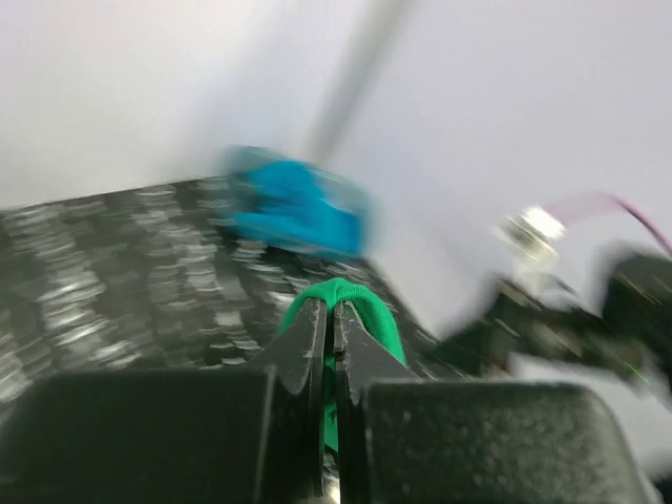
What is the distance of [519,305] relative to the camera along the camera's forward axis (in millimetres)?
385

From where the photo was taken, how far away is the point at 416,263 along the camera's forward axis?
965 mm

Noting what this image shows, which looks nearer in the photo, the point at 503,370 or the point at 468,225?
the point at 503,370

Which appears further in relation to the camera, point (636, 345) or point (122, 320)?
point (122, 320)

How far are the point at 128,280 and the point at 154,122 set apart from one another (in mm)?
285

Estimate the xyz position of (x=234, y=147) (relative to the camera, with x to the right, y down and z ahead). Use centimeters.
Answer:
(-22.6, -23.8, 89.8)

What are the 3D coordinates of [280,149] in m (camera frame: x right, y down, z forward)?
(-0.138, -0.259, 0.999)

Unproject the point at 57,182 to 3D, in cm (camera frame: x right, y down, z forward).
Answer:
(-48.8, -12.8, 70.5)

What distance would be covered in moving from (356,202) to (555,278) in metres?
0.48

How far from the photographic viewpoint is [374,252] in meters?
1.01

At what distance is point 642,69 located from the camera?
0.59m

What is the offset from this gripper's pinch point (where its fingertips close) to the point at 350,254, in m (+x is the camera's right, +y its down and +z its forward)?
(0.030, -0.022, 0.759)

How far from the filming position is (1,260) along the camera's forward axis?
635 mm

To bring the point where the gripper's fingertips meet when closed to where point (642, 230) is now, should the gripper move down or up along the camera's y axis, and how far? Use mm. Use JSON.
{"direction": "up", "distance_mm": 59}

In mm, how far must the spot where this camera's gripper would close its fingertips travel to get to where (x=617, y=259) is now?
303

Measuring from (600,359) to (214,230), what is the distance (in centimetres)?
70.8

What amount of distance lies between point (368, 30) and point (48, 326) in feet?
2.62

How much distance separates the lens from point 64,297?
0.64 m

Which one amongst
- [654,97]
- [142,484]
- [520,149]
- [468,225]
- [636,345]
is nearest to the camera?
[142,484]

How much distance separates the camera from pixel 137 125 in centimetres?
71.0

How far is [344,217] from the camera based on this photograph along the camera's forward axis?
961 millimetres

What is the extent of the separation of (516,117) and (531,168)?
0.317 ft

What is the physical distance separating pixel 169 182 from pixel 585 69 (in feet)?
2.61

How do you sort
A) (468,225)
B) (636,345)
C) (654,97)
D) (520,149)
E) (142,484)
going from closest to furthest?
(142,484)
(636,345)
(654,97)
(520,149)
(468,225)

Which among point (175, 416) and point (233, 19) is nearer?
point (175, 416)

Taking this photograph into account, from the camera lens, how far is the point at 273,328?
766 mm

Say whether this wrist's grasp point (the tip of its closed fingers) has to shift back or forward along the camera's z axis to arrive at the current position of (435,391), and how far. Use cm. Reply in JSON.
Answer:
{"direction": "back", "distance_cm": 10.9}
